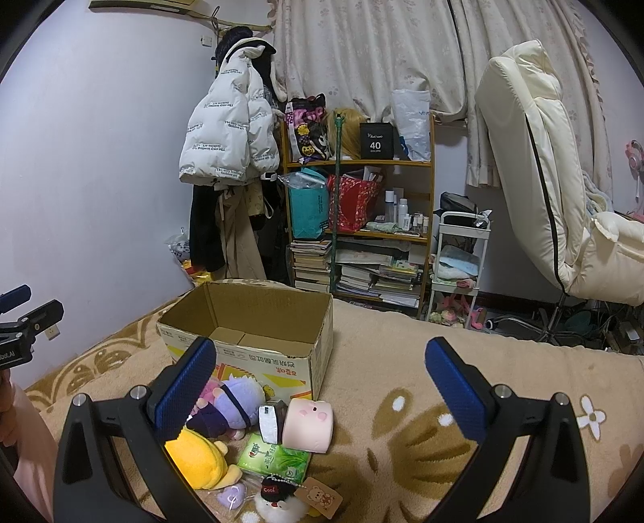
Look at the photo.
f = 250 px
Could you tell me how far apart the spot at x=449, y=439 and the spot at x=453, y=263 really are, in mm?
Roughly 780 millimetres
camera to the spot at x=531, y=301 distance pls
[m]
Roughly 1.028 metres
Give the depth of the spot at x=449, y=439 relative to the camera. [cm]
Roughly 23.4 centimetres
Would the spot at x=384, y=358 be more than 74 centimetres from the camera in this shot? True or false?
False
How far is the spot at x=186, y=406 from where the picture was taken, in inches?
Roughly 2.8 inches
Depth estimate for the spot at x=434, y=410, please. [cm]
Roughly 28.5 centimetres
